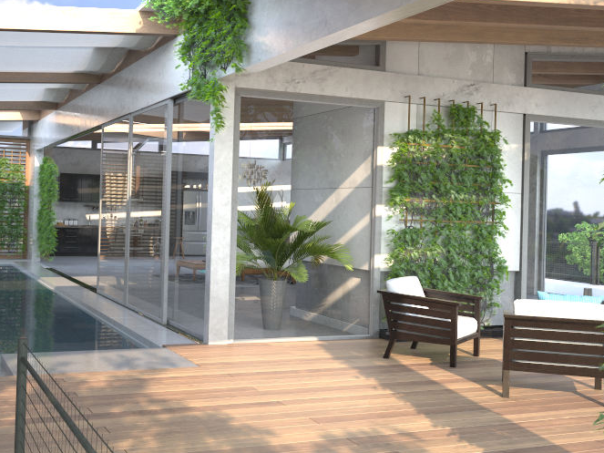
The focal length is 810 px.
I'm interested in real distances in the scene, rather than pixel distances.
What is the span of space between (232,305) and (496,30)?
4.24m

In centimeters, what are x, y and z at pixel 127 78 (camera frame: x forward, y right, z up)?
(1139, -250, 212)

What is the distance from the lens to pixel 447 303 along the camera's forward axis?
7.56 m

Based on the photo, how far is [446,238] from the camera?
9.40 meters

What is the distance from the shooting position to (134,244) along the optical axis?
1093 cm

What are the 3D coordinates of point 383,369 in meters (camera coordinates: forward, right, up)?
(7.31, 0.72, -1.27)

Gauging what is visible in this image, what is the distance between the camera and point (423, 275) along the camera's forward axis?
9.08 m

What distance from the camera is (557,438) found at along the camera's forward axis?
17.3 ft

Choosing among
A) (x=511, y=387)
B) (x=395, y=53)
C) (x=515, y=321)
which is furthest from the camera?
(x=395, y=53)

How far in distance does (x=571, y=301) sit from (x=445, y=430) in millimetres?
1749

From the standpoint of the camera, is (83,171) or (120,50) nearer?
(120,50)

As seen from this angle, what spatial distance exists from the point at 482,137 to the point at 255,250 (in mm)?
3007

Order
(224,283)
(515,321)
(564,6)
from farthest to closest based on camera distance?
(224,283), (564,6), (515,321)

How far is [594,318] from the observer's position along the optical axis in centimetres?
622

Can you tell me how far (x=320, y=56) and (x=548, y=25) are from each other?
2342 millimetres

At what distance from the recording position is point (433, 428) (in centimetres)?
536

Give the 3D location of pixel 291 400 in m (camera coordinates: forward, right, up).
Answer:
(5.96, -0.08, -1.27)

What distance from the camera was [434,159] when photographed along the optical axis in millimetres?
9149

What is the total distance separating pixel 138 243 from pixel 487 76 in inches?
195

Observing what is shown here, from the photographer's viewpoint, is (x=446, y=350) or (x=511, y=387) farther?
(x=446, y=350)

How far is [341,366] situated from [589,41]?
5.18 m

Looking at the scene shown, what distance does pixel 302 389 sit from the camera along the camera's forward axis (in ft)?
20.8
